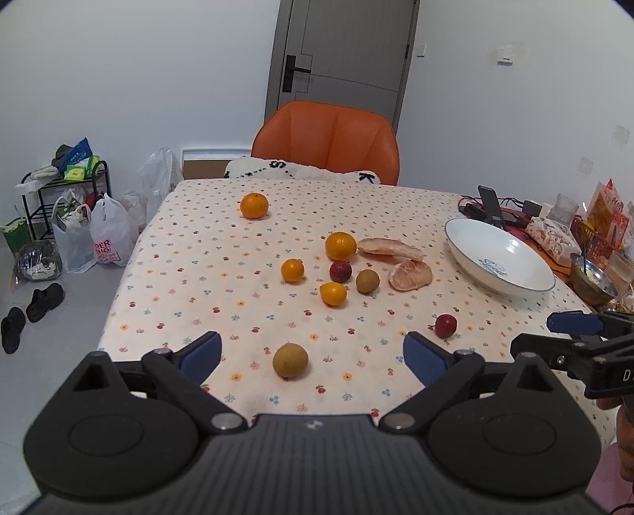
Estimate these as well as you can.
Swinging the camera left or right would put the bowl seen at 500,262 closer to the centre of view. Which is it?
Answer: right
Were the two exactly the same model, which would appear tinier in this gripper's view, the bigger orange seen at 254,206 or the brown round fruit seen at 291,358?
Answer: the bigger orange
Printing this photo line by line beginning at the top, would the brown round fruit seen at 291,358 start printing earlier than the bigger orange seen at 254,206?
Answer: no
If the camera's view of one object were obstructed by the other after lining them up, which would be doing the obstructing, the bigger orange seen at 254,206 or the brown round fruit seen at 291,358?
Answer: the brown round fruit
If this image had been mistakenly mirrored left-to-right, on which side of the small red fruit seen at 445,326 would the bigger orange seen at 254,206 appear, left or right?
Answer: right
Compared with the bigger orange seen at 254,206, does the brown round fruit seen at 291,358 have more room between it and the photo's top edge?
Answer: yes
